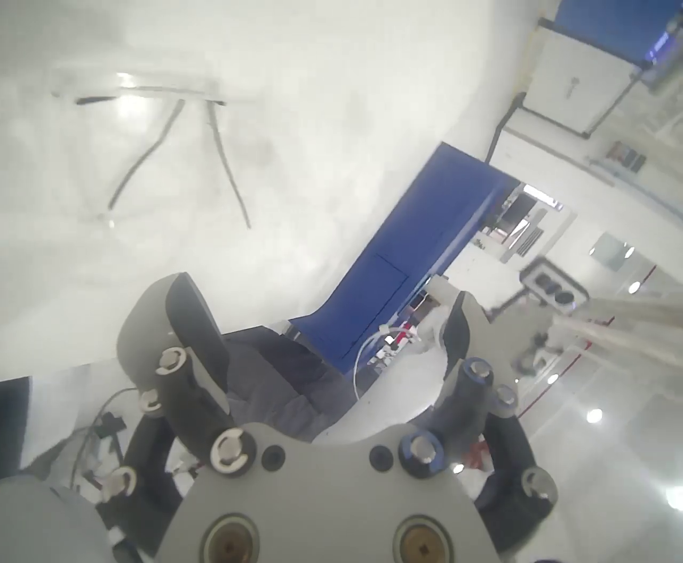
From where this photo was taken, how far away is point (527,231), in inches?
It's 191.6 inches away.

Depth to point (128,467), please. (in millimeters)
Estimated at 66 millimeters.

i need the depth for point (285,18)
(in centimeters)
Looks like 16.2 centimeters.

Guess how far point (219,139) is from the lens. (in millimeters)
Depth: 183 millimeters.

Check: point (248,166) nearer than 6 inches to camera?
no

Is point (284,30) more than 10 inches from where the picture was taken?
no

